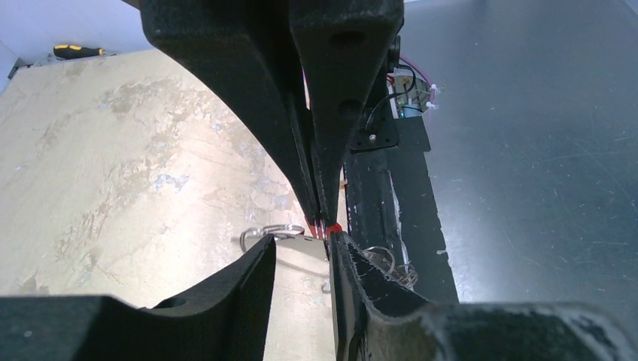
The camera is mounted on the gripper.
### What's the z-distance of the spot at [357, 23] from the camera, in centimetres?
Close to 6.2cm.

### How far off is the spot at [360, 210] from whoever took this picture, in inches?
About 16.6in from the camera.

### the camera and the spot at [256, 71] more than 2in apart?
Yes

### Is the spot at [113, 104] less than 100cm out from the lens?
Yes

